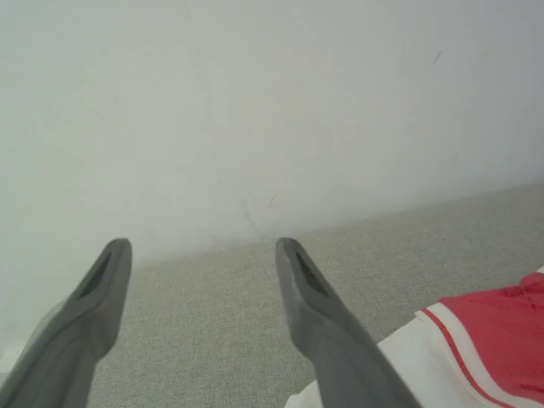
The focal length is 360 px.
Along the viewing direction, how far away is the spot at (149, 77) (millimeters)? 369
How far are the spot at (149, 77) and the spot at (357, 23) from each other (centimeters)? 22.1
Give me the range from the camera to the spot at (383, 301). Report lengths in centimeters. 29.5
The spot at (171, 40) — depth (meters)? 0.353
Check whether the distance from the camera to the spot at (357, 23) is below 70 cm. Yep
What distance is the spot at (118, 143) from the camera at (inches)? 15.9
